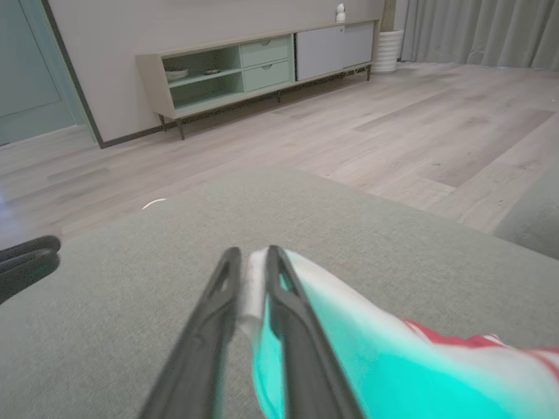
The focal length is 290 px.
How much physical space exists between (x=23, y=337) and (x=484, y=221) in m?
1.13

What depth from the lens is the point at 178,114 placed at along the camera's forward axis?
1.81 m

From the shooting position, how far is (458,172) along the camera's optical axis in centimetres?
123.1

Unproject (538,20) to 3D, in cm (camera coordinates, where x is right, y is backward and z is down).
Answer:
(223.5, -268.4, -162.9)

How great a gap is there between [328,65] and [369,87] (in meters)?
0.45

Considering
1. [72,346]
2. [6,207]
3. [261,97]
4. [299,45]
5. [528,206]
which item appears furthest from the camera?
[261,97]

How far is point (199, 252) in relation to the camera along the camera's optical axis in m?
0.31

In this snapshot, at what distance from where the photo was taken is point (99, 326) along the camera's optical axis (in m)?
0.24

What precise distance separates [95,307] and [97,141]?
2.01 m

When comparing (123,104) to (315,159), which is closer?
(315,159)

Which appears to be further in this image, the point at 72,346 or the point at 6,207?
the point at 6,207

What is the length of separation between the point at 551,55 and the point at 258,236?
3.65 meters

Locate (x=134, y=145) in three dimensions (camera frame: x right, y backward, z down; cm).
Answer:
(-98.2, -190.8, -43.9)

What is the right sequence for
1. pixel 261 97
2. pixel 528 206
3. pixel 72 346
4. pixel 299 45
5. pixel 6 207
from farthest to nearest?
pixel 261 97 > pixel 299 45 > pixel 6 207 > pixel 528 206 > pixel 72 346

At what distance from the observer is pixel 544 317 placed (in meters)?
0.22

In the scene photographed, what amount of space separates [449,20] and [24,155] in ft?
13.51

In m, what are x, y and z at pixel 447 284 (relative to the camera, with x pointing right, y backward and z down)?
(0.139, -0.248, 0.063)

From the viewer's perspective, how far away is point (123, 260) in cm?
31.3

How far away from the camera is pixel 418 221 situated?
34.9 centimetres

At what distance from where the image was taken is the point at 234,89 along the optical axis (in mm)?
2111

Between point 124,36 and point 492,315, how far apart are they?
2.24m

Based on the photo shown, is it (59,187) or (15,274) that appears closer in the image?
(15,274)

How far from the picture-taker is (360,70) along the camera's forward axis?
124.49 inches
